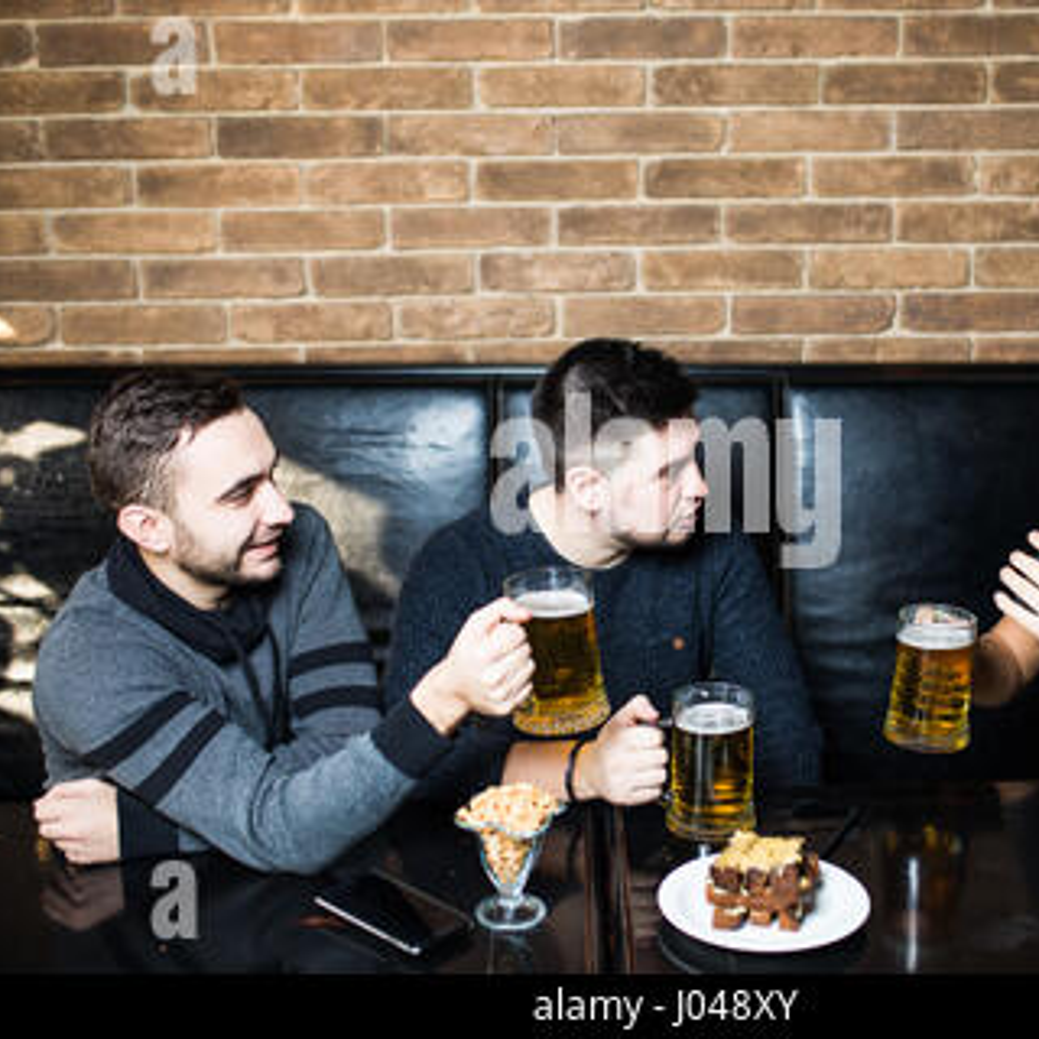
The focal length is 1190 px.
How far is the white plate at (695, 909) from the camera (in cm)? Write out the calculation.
Edge pixels: (656, 902), (871, 911)
Actual size ≈ 21.2 cm
Size in the image = sqrt((871 - 656)^2 + (911 - 902)^2) = 215 px
Depth = focal length * actual size / size in the image = 1190 * 21.2 / 215 = 117.3 cm
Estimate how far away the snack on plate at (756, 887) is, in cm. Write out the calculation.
Edge pixels: (707, 880), (819, 880)
Actual size ≈ 10.9 cm
Size in the image = 819 - 707 = 112 px
Depth = focal length * actual size / size in the image = 1190 * 10.9 / 112 = 115.8 cm
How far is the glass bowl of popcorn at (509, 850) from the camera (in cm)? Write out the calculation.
Edge pixels: (509, 784), (509, 933)
Actual size ≈ 14.9 cm
Size in the image = 933 - 784 = 149 px
Depth = focal length * actual size / size in the image = 1190 * 14.9 / 149 = 119.0 cm
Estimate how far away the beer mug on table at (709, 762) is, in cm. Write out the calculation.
Edge pixels: (710, 681), (709, 844)
Actual size ≈ 18.2 cm
Size in the image = sqrt((710 - 709)^2 + (844 - 681)^2) = 163 px
Depth = focal length * actual size / size in the image = 1190 * 18.2 / 163 = 132.9 cm
